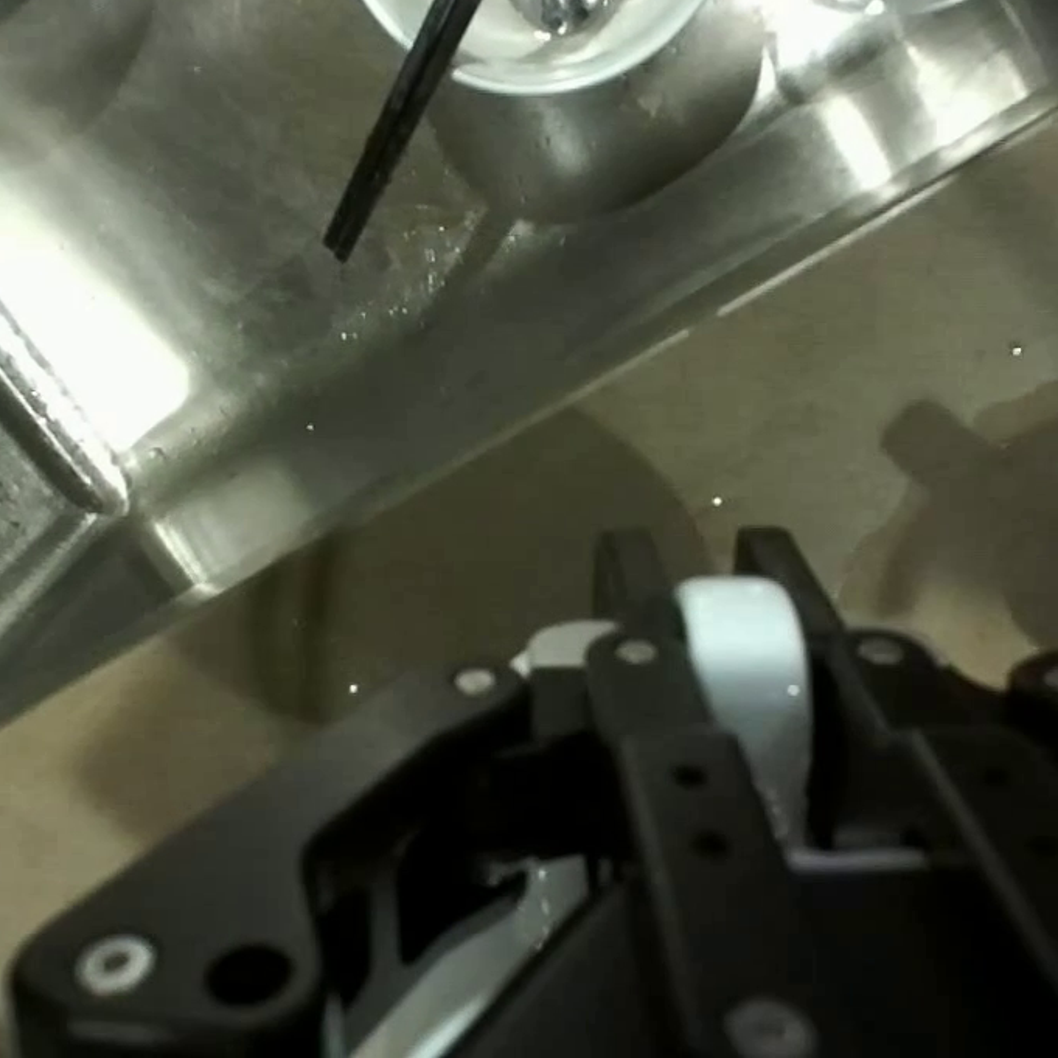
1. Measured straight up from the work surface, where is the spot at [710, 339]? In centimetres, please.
0.0
